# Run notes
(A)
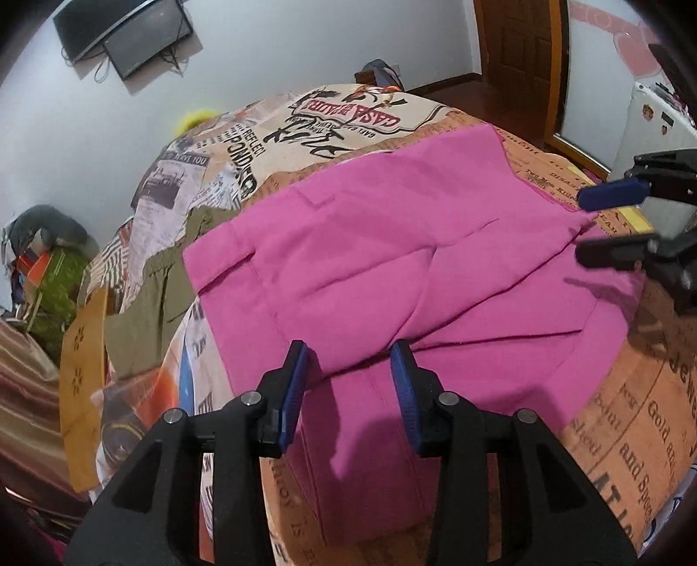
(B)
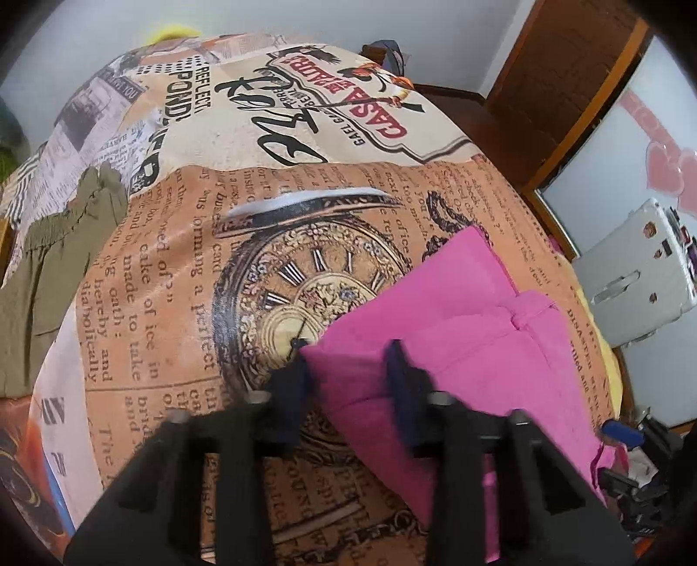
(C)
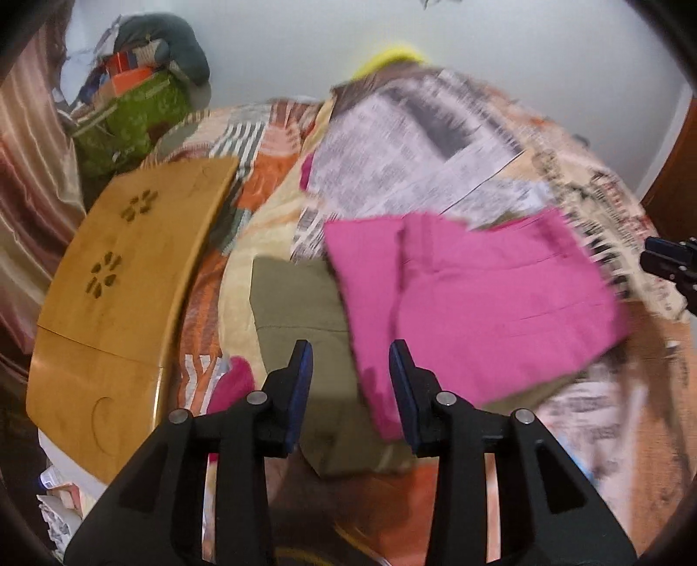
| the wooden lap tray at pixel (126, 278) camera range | 25.7 centimetres. |
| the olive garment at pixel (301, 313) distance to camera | 19.3 centimetres. |
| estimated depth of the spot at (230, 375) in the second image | 11.2 centimetres. |
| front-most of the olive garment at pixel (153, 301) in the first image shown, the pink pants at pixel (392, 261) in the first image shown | The pink pants. |
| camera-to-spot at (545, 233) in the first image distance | 15.2 centimetres. |
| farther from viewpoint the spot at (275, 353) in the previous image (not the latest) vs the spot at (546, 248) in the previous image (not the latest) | The spot at (546, 248) in the previous image (not the latest). |
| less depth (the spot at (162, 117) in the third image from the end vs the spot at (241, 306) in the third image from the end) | The spot at (241, 306) in the third image from the end. |
